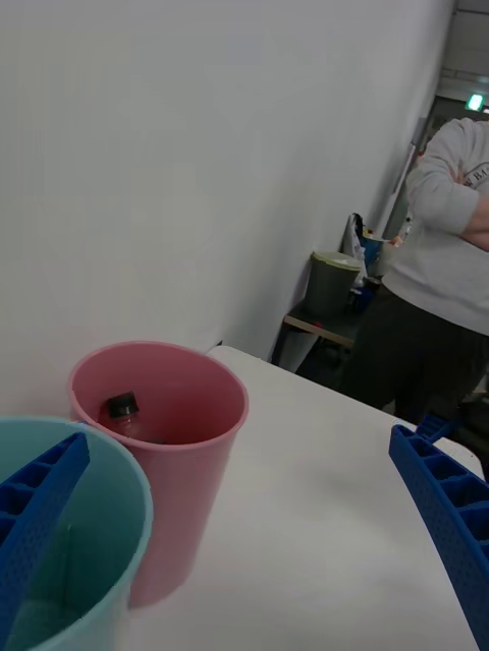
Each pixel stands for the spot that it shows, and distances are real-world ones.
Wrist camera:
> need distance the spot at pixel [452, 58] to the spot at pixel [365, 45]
Approx. 3429 millimeters.
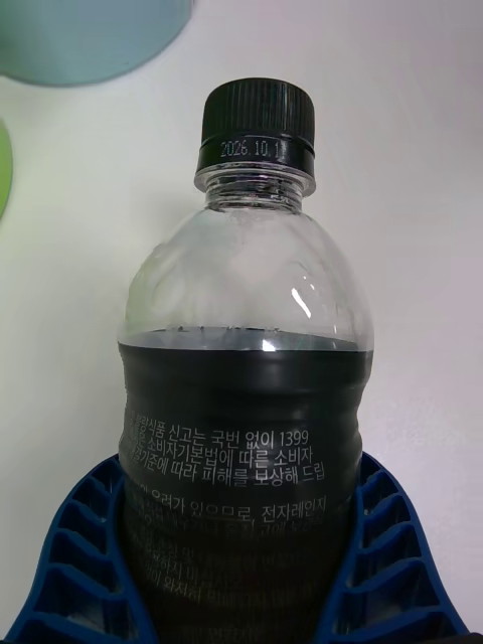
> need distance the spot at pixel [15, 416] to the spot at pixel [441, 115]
Approx. 269 millimeters.
